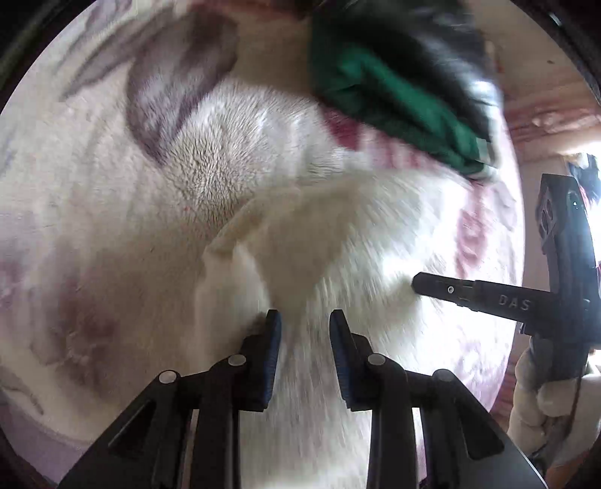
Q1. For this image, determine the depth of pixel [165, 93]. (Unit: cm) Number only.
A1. 13.0

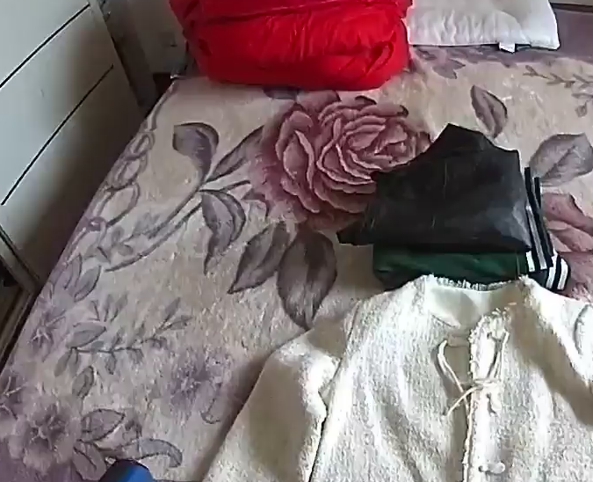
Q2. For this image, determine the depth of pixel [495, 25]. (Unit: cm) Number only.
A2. 144.8

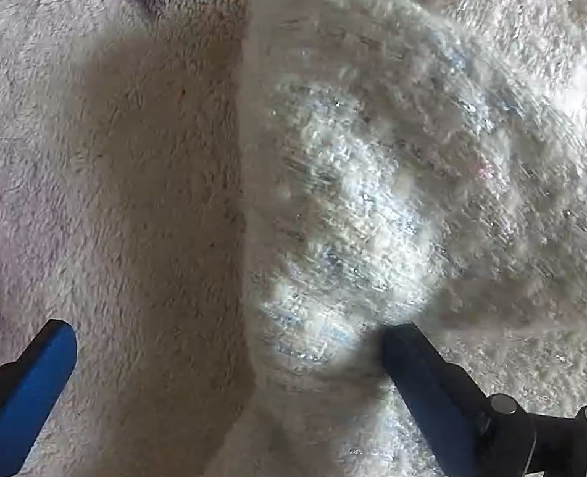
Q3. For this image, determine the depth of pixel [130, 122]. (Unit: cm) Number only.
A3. 12.4

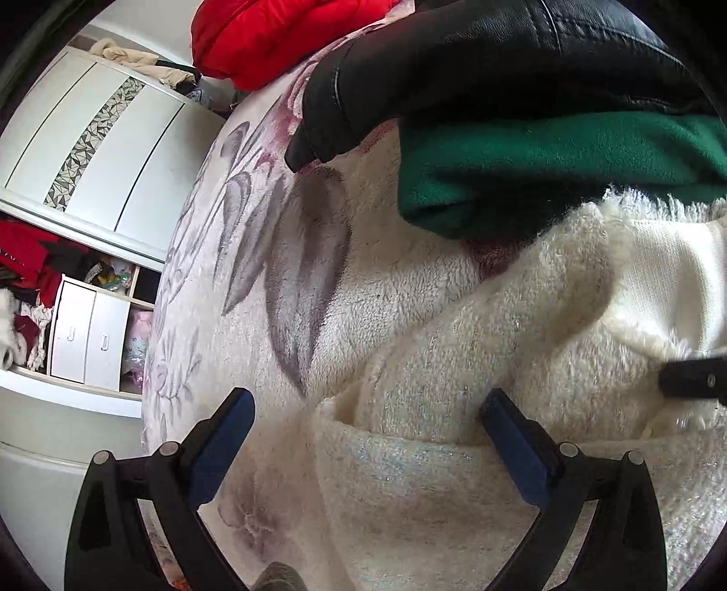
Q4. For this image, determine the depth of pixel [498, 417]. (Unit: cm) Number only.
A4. 9.3

